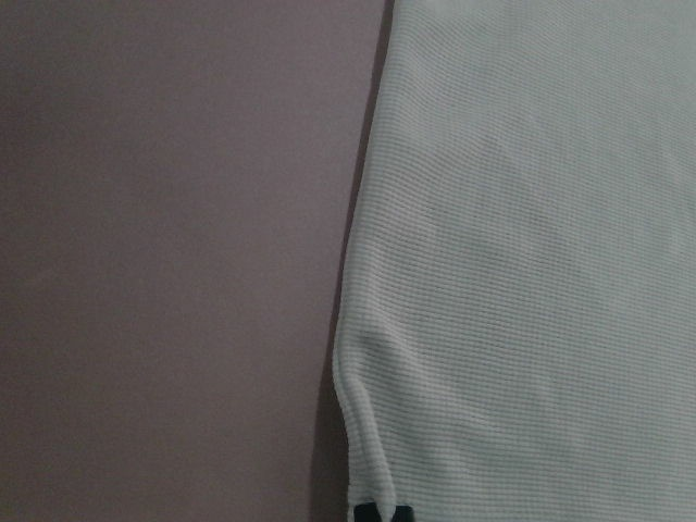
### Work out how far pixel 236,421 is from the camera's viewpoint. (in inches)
6.0 inches

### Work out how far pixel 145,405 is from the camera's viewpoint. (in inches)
5.7 inches

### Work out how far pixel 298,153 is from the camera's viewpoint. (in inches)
7.0 inches

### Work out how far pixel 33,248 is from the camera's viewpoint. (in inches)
5.7 inches

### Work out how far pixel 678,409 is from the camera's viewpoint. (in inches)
8.4 inches

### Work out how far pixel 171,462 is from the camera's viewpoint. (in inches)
5.7 inches

